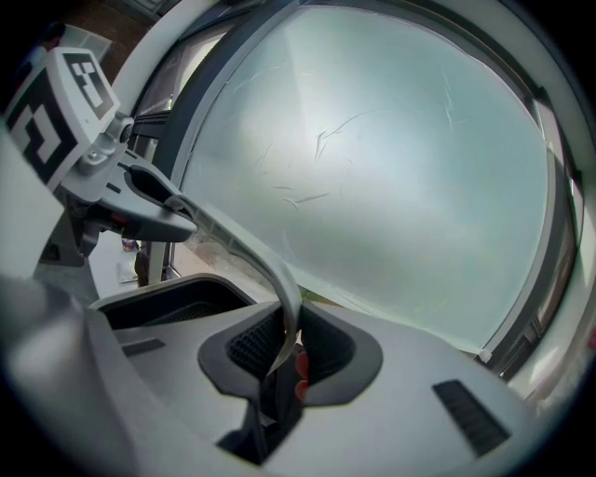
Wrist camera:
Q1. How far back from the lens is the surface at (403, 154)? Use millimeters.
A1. Estimated at 270 millimeters.

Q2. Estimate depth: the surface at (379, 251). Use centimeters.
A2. It's roughly 32.1 centimeters from the lens.

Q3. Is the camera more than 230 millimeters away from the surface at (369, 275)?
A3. Yes

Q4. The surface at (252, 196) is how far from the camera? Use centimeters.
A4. Looks like 38.7 centimeters.

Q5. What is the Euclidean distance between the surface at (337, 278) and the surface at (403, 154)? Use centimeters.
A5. Roughly 36.2 centimeters.

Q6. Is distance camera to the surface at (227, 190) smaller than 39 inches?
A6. Yes

